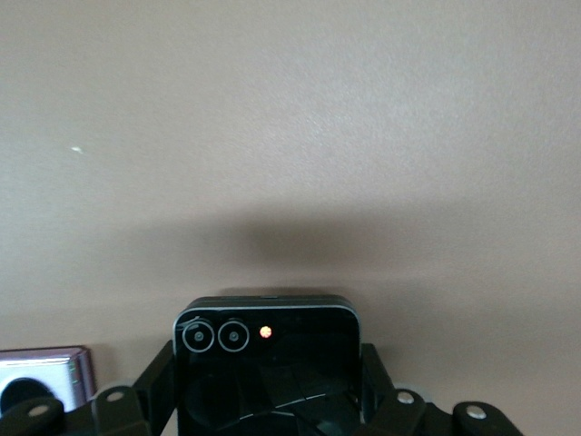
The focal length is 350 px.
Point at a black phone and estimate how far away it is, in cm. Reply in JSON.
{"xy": [269, 365], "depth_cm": 13.2}
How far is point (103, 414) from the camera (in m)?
0.101
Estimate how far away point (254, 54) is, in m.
0.161
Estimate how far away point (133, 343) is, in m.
0.182
